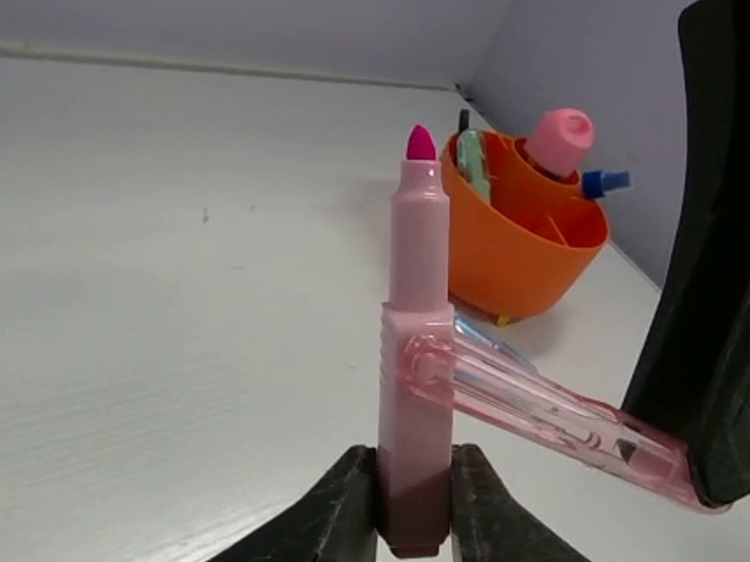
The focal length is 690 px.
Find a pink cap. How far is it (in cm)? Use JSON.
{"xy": [562, 137], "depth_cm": 48.9}
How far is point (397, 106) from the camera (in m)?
0.756
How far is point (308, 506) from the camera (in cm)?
10.6
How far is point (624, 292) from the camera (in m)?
0.710
